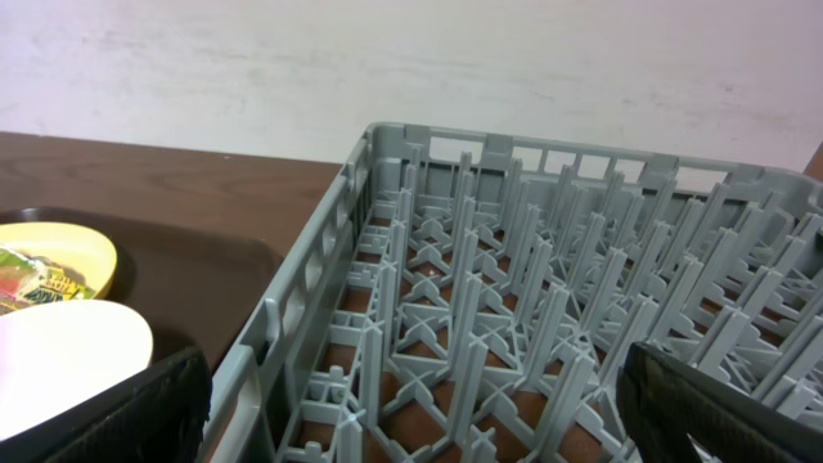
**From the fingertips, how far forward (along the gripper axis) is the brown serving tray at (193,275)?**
Roughly 0.245 m ahead of the tips.

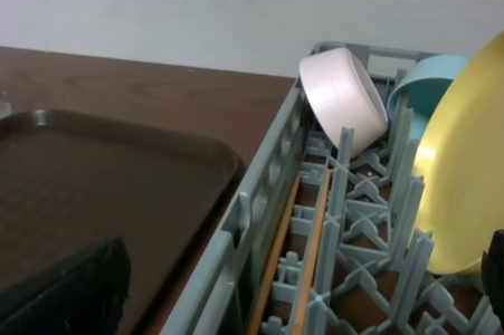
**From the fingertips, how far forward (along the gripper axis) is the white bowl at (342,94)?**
Roughly 0.258 m ahead of the tips.

